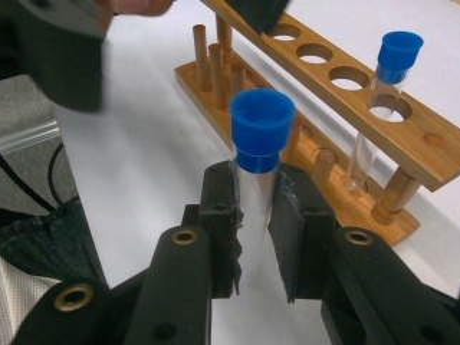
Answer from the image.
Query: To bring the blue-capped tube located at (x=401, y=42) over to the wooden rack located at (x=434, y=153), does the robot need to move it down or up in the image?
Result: down
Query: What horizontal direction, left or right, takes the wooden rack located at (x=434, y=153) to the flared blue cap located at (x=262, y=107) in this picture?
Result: left
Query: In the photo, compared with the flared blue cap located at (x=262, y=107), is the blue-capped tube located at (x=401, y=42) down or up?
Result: up
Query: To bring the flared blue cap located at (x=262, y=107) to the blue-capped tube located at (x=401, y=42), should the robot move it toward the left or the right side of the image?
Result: right
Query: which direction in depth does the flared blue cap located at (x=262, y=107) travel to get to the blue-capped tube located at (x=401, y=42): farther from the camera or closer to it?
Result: farther
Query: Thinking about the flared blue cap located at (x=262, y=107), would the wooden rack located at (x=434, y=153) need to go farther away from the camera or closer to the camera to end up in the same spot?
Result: closer
